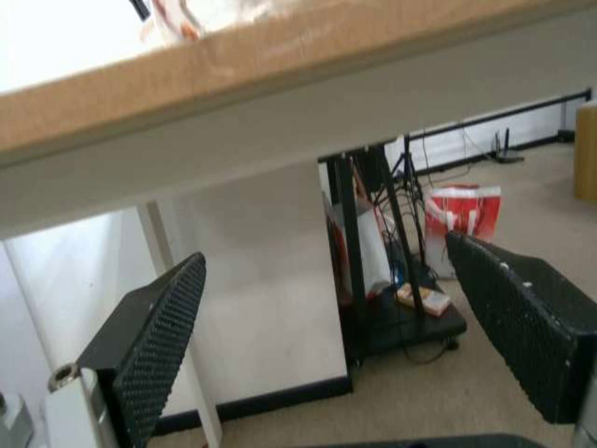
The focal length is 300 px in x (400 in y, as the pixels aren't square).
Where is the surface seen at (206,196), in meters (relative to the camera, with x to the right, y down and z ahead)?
(-0.255, -0.068, 0.822)

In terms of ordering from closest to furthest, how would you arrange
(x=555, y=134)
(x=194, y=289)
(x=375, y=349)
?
(x=194, y=289) → (x=375, y=349) → (x=555, y=134)

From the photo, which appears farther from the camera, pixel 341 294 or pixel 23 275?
pixel 341 294

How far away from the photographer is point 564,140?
2848 millimetres

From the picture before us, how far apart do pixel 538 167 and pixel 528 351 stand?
298.4 centimetres

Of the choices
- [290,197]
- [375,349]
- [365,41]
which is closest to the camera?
[365,41]

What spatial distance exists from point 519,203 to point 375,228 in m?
1.36

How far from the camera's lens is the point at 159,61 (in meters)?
0.15

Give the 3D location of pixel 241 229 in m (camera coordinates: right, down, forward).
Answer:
(-0.166, -0.001, 0.852)

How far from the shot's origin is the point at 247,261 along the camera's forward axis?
0.87m

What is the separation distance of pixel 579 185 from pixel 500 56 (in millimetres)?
2223

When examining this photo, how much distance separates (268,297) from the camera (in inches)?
35.48

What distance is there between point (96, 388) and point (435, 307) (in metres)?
1.14

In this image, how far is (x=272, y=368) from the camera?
95.7cm

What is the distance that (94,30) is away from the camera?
2.425 feet

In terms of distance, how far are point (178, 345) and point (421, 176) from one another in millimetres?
3113

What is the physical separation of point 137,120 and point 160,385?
11.6cm

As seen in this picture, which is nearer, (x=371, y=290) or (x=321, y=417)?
(x=321, y=417)

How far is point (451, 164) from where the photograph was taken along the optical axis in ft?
9.63

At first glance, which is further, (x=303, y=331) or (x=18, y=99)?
(x=303, y=331)

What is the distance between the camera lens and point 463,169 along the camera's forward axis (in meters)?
2.85

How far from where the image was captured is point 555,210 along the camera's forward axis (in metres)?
1.74

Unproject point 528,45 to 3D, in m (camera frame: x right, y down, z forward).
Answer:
(0.125, -0.077, 0.167)
